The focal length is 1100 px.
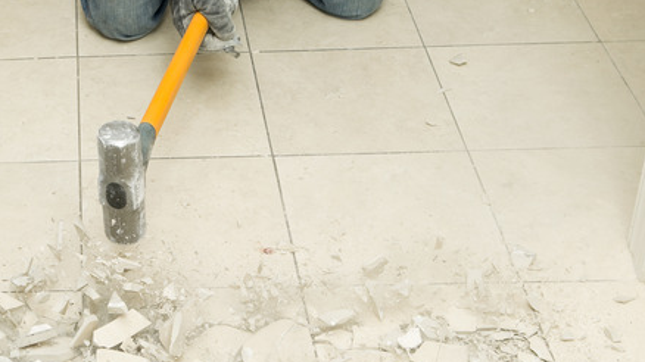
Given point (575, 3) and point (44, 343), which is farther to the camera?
point (575, 3)

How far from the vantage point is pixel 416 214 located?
1.99 m

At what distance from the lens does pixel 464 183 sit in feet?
6.84

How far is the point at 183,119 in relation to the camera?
2206mm

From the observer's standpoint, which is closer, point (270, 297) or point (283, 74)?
point (270, 297)

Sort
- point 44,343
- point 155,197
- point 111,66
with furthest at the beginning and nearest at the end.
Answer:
point 111,66
point 155,197
point 44,343

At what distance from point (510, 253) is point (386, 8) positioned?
896 millimetres

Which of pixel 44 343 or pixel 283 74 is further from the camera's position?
pixel 283 74

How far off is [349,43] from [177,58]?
1.96 ft

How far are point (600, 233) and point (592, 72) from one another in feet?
1.81

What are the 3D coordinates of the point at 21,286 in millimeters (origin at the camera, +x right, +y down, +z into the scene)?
(-486, 170, 1755)

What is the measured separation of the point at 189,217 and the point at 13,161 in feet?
1.24

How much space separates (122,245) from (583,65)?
3.72ft

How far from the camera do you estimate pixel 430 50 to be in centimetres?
248

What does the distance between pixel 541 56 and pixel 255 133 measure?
0.70 meters

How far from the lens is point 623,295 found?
1848 mm

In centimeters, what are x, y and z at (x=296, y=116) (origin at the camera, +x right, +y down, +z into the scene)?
(-5, -13, 224)

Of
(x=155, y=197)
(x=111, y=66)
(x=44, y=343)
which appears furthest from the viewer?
(x=111, y=66)

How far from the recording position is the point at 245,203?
2.00 metres

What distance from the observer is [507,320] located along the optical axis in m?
1.78

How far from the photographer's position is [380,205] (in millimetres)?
2011

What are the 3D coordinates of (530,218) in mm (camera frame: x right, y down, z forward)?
(372, 68, 2010)

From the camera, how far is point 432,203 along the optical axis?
2.02 m
